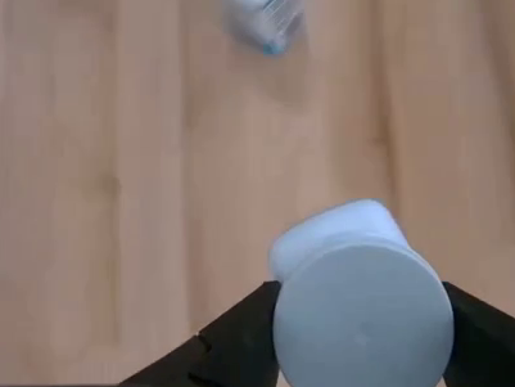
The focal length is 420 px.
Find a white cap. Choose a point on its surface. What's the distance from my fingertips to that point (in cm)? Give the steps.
Where the fingertips would meet: at (362, 297), depth ~ 10.9 cm
White cap: at (364, 315), depth ~ 8.9 cm
Ahead = object depth - fingertip depth = 8.9 - 10.9 = -2.0 cm
Right of the fingertips ~ -0.1 cm
Down from the fingertips ~ 0.1 cm
Straight-line distance = sqrt(ahead**2 + right**2 + down**2) = sqrt((-2.0)**2 + (-0.1)**2 + 0.1**2) = 2.0 cm
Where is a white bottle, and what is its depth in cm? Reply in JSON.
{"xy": [266, 12], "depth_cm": 24.3}
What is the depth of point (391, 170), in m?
0.266
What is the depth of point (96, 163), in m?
0.280
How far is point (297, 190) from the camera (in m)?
0.269
